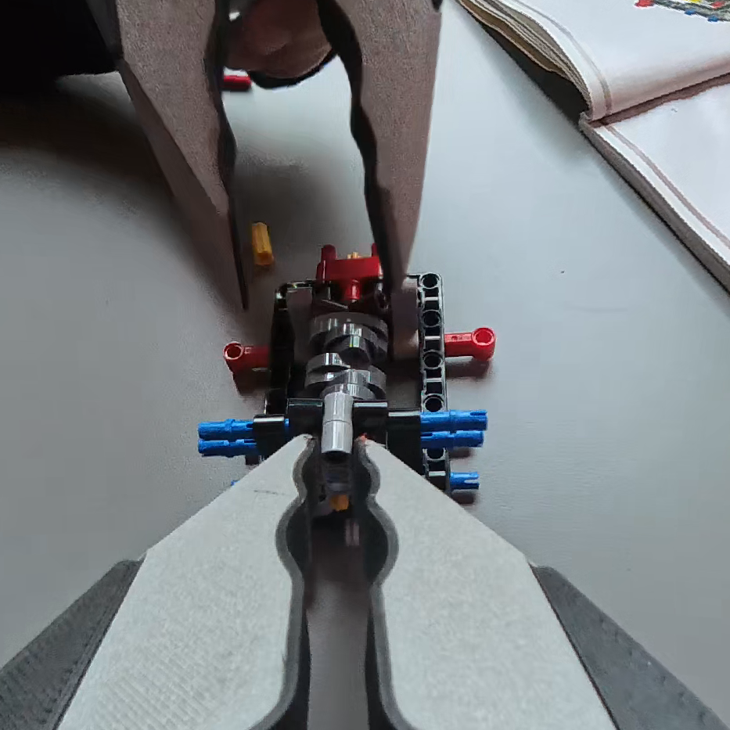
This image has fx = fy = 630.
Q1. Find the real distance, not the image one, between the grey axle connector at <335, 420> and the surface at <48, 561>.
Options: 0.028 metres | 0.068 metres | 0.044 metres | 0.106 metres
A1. 0.106 metres

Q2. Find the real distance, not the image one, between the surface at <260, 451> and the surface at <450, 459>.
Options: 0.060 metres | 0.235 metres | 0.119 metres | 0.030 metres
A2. 0.060 metres

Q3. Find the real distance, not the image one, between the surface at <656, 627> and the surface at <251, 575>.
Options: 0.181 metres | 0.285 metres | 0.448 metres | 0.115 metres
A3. 0.115 metres

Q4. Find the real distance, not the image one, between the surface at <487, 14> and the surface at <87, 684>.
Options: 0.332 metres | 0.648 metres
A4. 0.332 metres

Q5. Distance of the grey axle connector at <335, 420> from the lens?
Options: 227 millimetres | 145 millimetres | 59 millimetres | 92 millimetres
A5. 145 millimetres

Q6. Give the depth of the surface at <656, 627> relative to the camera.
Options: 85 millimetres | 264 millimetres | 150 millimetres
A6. 150 millimetres

